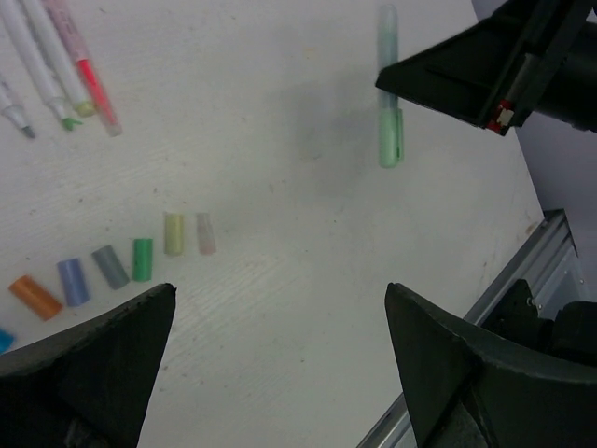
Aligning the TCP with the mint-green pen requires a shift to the right.
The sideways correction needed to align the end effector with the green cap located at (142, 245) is 108 mm left.
